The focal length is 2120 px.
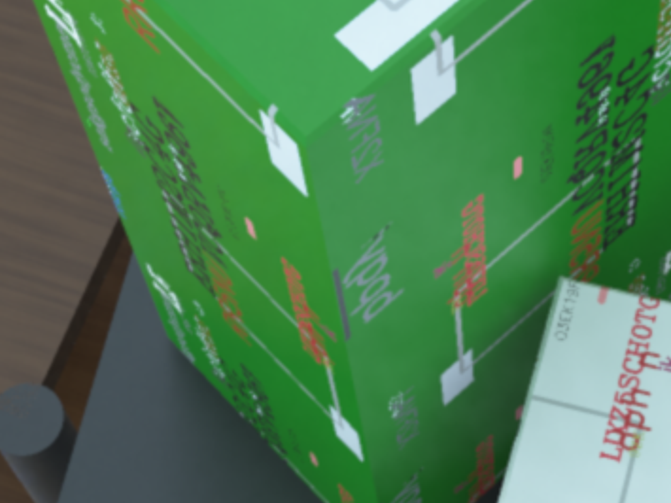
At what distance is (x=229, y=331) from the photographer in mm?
359

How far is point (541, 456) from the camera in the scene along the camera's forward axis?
322 millimetres

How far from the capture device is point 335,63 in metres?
0.241

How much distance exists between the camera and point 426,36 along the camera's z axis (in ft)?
0.794

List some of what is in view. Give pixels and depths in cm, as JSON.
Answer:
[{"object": "box", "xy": [424, 14], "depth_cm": 24.3}]

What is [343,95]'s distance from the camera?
0.786 ft

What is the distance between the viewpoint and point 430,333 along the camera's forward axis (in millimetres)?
313
